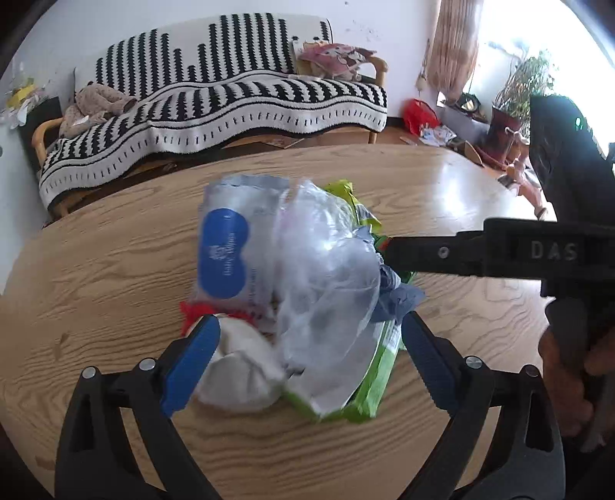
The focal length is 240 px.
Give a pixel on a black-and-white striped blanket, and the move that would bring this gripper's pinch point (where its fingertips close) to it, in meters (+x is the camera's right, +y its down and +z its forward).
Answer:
(215,100), offset (-0.335, -0.575, 0.554)

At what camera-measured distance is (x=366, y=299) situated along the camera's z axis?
0.141m

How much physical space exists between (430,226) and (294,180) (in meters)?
0.209

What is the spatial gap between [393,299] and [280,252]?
8.9 centimetres

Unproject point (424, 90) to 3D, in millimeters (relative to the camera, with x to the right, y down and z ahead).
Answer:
(1151, -1580, 1745)

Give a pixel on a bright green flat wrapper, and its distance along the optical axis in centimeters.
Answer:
[369,385], 13.8 centimeters

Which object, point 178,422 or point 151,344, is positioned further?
point 151,344

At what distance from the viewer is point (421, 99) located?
5.966ft

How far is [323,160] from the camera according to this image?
15.53 inches

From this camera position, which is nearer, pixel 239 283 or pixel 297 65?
pixel 239 283

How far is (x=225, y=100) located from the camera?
27.27 inches

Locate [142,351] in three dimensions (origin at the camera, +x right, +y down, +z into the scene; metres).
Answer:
(-0.150, 0.092, 0.160)

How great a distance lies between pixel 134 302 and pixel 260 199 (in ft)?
0.555

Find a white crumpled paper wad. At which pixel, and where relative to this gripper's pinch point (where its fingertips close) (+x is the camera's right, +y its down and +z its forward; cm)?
(242,373), offset (-4.0, 4.0, -0.5)

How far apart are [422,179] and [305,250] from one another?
34.0 centimetres

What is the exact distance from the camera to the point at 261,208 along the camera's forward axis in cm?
18.8

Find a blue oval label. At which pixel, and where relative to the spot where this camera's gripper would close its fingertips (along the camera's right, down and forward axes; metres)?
(227, 254), offset (-0.062, -0.031, 0.045)

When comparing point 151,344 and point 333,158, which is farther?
point 333,158

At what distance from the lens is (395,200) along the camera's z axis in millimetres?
329

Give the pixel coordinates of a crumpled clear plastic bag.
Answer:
(327, 292)

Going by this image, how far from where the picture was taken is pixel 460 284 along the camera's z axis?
0.231 metres

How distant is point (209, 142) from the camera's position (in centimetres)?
74.3
